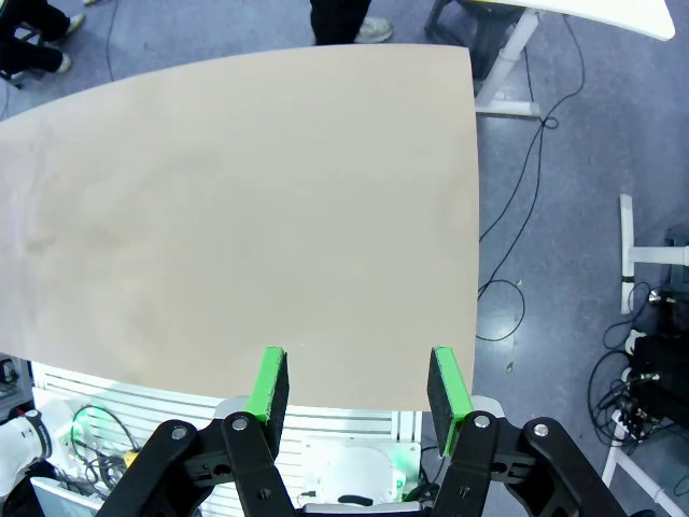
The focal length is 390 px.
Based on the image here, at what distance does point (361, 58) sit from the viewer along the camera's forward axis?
23.03 inches

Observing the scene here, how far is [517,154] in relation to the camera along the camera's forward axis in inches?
55.30

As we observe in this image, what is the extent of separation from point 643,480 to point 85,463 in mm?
1922

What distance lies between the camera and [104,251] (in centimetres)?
64.3

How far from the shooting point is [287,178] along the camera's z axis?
60.2 cm

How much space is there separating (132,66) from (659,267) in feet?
8.813

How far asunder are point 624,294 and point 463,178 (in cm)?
128.0

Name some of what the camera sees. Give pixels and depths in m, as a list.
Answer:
- tabletop (249, 206): 0.609 m

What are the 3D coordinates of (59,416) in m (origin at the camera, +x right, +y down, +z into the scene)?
(-0.746, 0.388, 0.767)

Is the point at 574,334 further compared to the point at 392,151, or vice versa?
the point at 574,334

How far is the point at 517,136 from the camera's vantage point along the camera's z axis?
4.597 feet

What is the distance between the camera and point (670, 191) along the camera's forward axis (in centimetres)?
131.2

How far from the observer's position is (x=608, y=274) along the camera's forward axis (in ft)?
4.497

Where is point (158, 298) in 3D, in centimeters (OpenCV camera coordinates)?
(-32.9, 5.6, 63.2)

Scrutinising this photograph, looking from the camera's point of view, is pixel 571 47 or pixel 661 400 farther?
pixel 571 47

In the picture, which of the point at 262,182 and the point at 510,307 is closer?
the point at 262,182

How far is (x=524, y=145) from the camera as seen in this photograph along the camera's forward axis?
4.588 feet

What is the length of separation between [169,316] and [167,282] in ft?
0.191
